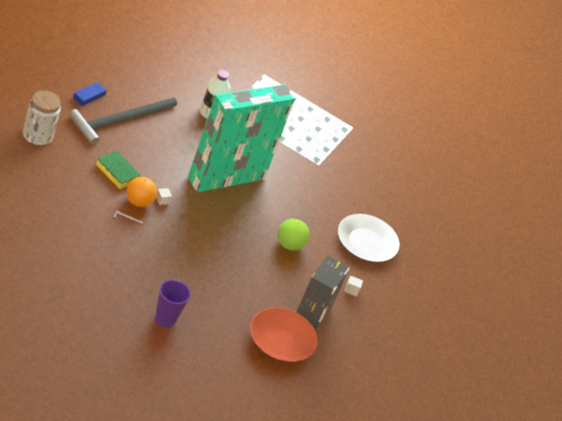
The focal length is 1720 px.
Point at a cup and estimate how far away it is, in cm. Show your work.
Pixel: (171, 303)
Opposite edges: (159, 323), (180, 281)
Size in the image = √((180 - 159)² + (323 - 281)²) = 47 px
Physical size ≈ 11.3 cm
Distance = focal length · physical size / size in the image = 1720 · 11.3 / 47 = 413.5 cm
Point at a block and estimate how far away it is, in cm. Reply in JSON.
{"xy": [353, 286], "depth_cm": 433.7}
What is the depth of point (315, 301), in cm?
417.3
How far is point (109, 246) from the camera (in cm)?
423.5
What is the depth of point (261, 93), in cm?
434.3
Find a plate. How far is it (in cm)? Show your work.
Pixel: (368, 238)
Opposite edges: (341, 223), (396, 251)
Size in the image = √((396 - 341)² + (251 - 223)²) = 62 px
Physical size ≈ 16.1 cm
Distance = focal length · physical size / size in the image = 1720 · 16.1 / 62 = 446.6 cm
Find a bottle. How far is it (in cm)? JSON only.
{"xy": [213, 89], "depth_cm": 460.6}
